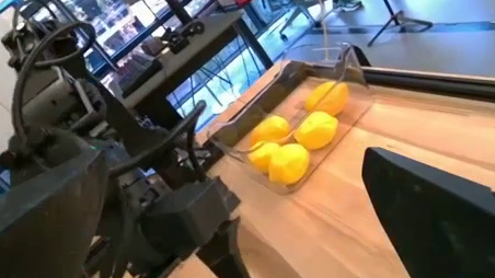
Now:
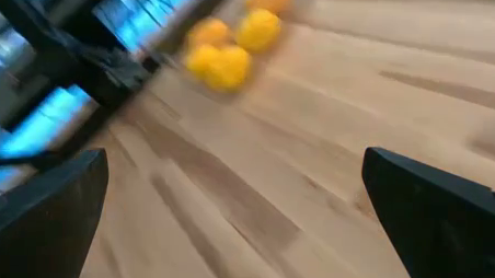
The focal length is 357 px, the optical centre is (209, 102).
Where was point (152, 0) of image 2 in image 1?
[213, 78]
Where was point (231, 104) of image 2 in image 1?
[290, 198]
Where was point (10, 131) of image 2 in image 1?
hidden
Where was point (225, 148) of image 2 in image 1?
[283, 241]
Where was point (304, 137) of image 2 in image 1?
[360, 239]
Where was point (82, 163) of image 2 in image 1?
on the gripper
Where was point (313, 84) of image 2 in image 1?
hidden
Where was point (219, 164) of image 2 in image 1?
[277, 257]
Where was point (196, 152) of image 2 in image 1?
[255, 242]
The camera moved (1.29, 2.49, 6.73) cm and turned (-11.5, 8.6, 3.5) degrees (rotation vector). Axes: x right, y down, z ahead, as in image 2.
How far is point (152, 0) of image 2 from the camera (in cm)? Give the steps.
Same point in image 1: (213, 78)
Lens distortion: small
Corrected for the turn = (213, 78) rotated by (11.5, -8.6, -3.5) degrees = (154, 5)
Disparity in y = 5 - 0 = 5 px, too small to triangulate
Depth ≈ 312.8 cm
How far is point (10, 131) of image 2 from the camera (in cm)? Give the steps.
Same point in image 1: hidden, so can't triangulate
Depth ≈ 90.6 cm
